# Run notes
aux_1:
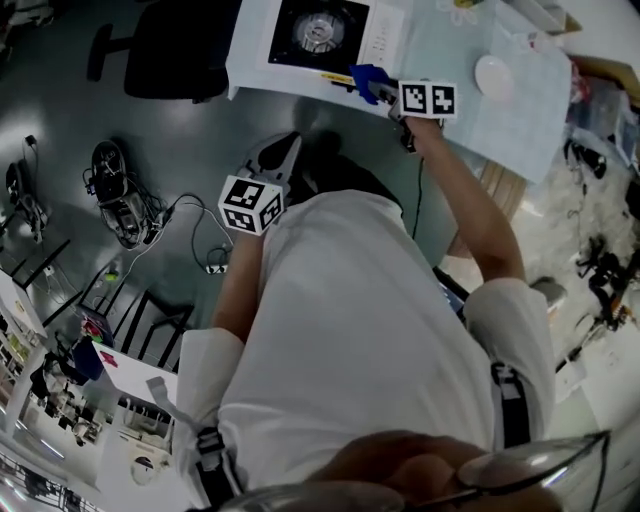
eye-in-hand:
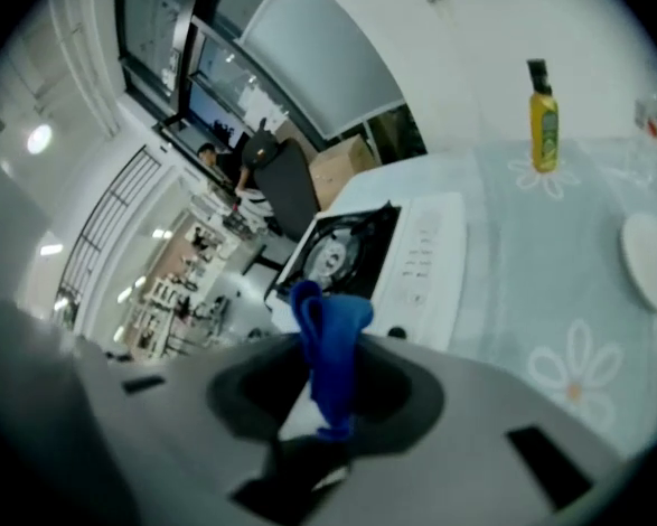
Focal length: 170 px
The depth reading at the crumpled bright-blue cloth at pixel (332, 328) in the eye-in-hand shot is 9.5 centimetres.
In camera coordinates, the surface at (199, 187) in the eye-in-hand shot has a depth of 300.4 centimetres.
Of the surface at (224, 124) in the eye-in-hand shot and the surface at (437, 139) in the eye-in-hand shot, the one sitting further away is the surface at (224, 124) in the eye-in-hand shot.
